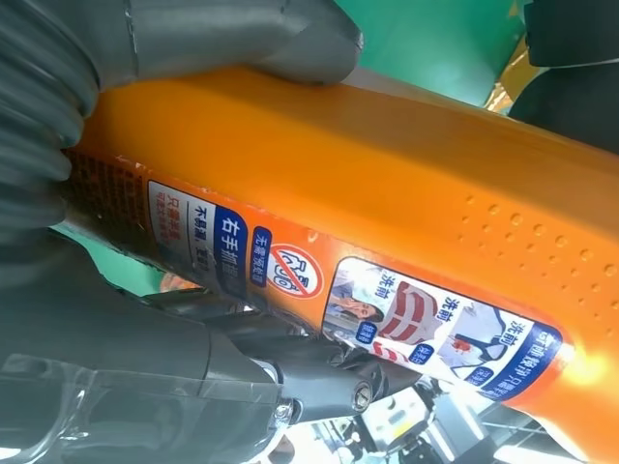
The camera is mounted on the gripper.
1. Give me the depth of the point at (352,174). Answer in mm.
89 mm
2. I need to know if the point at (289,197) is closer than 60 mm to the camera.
no
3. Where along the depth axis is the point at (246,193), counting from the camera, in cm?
9.6 cm
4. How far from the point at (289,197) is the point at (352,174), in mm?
15 mm
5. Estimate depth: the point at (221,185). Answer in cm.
9.8 cm
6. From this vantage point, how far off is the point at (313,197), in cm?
9.1 cm
